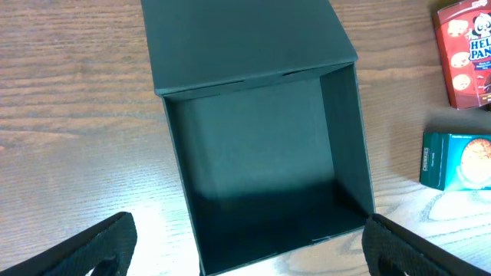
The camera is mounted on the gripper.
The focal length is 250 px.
Of the right or left border of the picture, which does the cookie box near (456, 160) sit away from?
left
To move the cookie box near (456, 160) closer to the middle of the picture, which way would it have to go, left or right?
left
From which side should air be blown at the red Hello Panda box near (462, 20) to move it away from the photo's middle, left or right?
left
